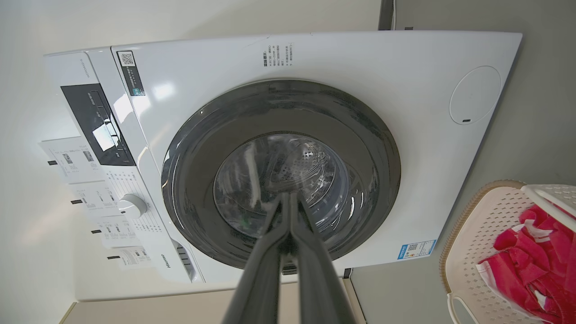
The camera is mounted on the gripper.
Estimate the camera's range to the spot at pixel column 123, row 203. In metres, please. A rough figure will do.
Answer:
0.48 m
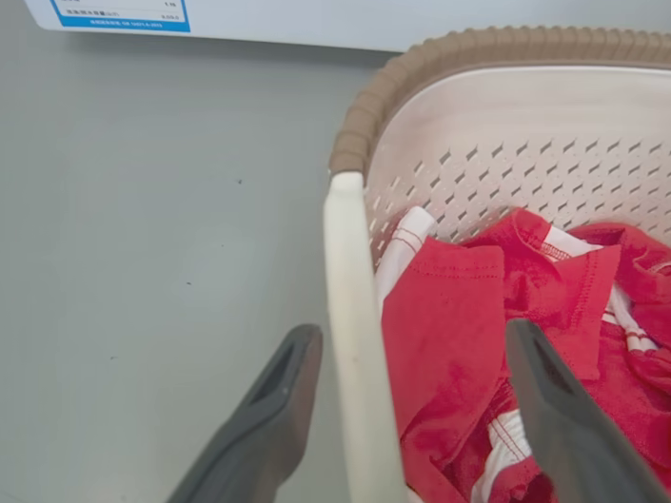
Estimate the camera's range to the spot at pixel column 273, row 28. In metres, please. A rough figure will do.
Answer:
0.32 m
